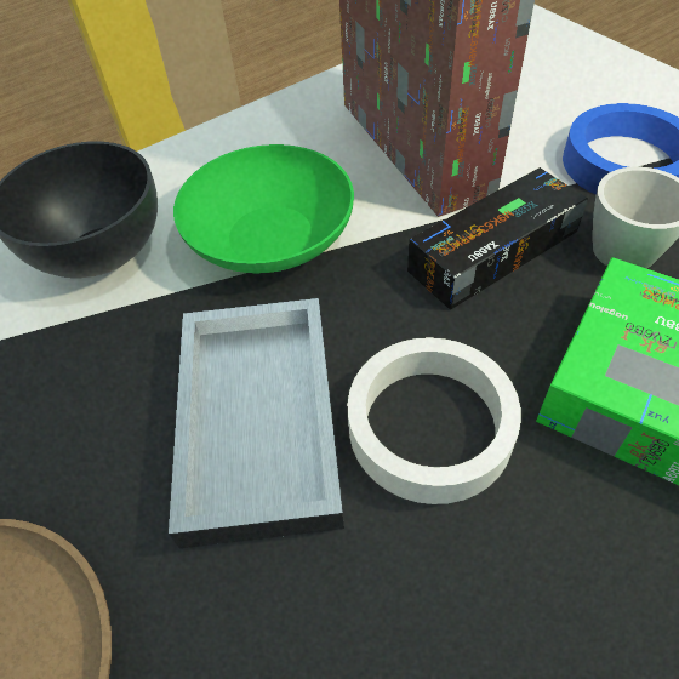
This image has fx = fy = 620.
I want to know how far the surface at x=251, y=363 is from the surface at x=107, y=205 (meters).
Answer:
0.198 meters
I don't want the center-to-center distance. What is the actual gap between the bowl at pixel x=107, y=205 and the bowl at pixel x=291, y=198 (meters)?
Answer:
0.011 meters
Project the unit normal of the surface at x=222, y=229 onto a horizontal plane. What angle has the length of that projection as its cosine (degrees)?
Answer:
60°
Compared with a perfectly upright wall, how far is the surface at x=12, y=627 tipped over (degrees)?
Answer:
90°
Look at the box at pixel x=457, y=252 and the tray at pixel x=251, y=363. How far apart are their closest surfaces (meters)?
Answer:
0.074 meters
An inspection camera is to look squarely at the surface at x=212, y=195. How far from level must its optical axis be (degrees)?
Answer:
45°
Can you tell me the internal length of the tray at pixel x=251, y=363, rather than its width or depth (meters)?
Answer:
0.131 meters
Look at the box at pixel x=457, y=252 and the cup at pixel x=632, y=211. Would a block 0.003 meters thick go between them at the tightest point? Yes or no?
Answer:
yes
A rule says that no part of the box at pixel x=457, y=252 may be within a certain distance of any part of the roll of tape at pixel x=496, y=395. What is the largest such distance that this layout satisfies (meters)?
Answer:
0.043 meters
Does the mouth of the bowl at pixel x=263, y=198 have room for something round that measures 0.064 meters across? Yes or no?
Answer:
yes
